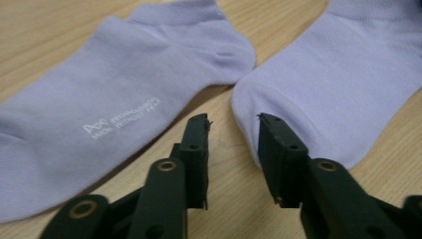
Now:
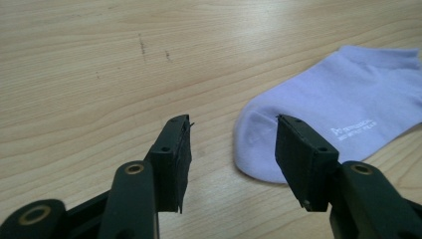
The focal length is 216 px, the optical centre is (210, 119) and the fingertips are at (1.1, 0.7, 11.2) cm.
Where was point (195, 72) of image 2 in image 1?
out of view
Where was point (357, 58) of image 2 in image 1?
[150, 18]
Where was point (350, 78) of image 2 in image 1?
[132, 47]
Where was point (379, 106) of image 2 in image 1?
[165, 77]
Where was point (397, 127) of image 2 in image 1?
[179, 101]
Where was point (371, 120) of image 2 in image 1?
[156, 98]
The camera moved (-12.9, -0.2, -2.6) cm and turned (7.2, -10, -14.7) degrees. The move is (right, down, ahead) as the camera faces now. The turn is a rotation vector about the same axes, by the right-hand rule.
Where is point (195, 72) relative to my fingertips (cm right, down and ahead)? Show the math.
Same point in image 1: out of view, so can't triangulate
Estimated depth: about 18.6 cm
Right of the camera = (x - centre x) * depth / focal length = (195 - 210) * 18.6 / 216 = -1.3 cm
Down from the camera = (y - centre y) * depth / focal length = (72 - 119) * 18.6 / 216 = -4.0 cm
From the fingertips = (right, down, depth) - fingertips = (-1.3, -4.0, 18.6) - (1.1, 0.7, 11.2) = (-2.4, -4.7, 7.4) cm
Would closing now pinch that exact spot? no
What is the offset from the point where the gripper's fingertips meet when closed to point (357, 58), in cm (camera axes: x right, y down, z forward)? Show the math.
Same point in image 1: (150, 18)
Lens distortion: small
Corrected for the turn = (150, 18) rotated by (-7.2, 10, 14.7) degrees = (213, 45)
Shift in x = 213 - 357 = -144 px
Pixels from centre = 213 - 210 = 3 px
Depth = (focal length * move right - pixels from centre * move ahead) / shift = (216 * (-12.9) - 3 * (-2.6)) / (-144) = (-2786.4 - (-7.8)) / (-144) = -2778.6 / (-144) = 19.3 cm
Right of the camera: about 13.3 cm
Down from the camera: about -5.5 cm
From the fingertips = (right, down, depth) - fingertips = (13.3, -5.5, 19.3) - (1.1, 0.7, 11.2) = (12.2, -6.2, 8.1) cm
Would closing now pinch that exact spot? no
